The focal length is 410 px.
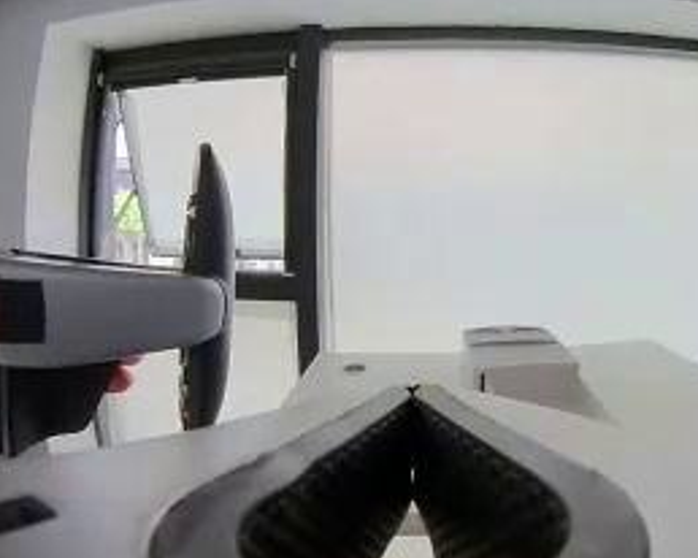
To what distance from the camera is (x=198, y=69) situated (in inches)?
53.01

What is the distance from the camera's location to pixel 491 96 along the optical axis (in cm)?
125.1

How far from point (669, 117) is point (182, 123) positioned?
188.5 cm

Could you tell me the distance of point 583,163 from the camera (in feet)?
4.032

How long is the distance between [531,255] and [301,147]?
2.815 feet

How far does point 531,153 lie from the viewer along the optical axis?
4.120ft

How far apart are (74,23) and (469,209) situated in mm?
1525

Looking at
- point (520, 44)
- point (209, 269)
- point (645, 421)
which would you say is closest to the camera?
point (209, 269)

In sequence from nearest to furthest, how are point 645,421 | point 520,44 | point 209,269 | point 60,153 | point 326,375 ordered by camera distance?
point 209,269 < point 645,421 < point 326,375 < point 520,44 < point 60,153

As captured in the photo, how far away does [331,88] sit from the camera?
1.330 metres

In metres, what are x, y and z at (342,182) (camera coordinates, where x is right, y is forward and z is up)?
(-0.027, 1.377, 0.325)

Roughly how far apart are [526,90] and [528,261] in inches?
23.76

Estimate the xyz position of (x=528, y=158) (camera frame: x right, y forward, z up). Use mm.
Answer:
(612, 1260, 398)

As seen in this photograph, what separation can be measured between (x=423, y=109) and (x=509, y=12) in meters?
0.439

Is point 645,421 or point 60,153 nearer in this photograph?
point 645,421

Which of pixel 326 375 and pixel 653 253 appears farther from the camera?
pixel 653 253

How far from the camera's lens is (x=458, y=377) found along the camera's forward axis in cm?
88.9

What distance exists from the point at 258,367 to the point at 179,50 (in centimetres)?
120.1

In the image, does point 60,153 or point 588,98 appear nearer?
point 588,98

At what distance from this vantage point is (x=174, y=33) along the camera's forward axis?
1.278m

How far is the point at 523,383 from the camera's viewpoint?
0.677 m

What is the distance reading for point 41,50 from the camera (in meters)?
1.139

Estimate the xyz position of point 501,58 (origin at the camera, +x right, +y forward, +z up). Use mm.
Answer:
(529, 1224, 765)
